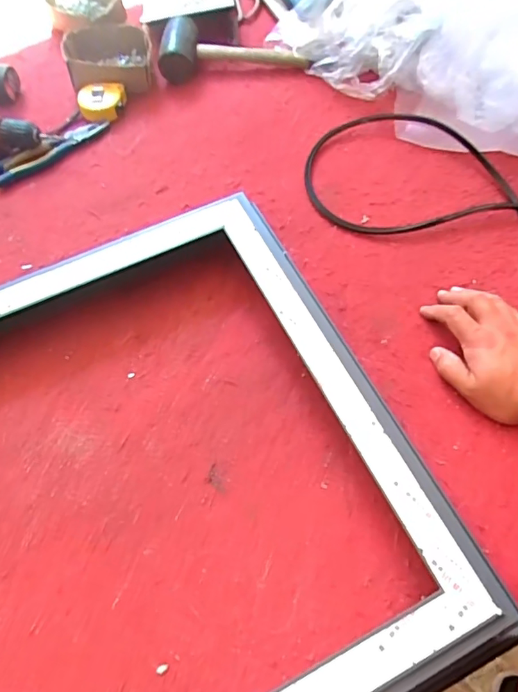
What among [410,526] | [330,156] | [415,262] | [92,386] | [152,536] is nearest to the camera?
[410,526]

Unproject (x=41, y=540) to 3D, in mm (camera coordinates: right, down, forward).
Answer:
(-222, 198, 509)

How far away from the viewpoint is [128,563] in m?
0.495

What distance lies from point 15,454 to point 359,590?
0.391 meters

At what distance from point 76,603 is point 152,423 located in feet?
0.621

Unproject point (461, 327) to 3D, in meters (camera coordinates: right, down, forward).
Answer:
(0.229, -0.021, 0.564)

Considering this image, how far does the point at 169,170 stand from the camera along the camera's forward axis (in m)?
0.752

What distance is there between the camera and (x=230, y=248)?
620 mm

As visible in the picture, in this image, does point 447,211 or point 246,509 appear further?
point 447,211

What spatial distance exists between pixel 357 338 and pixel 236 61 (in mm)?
560

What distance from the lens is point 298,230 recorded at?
690mm

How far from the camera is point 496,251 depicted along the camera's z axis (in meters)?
0.659

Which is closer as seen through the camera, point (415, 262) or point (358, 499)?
point (358, 499)

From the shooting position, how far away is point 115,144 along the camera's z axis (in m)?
0.780

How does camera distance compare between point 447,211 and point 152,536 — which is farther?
point 447,211

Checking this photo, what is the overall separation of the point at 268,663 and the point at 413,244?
1.701ft

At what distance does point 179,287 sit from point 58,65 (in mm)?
573

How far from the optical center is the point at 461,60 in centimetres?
79.3

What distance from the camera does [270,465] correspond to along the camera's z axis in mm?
537

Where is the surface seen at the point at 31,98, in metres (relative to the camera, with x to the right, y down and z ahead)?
(-0.390, -0.424, 0.857)

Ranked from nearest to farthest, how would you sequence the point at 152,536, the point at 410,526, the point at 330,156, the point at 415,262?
the point at 410,526
the point at 152,536
the point at 415,262
the point at 330,156

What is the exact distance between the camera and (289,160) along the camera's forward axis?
2.468ft

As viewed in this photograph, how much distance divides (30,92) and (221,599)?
0.859 m
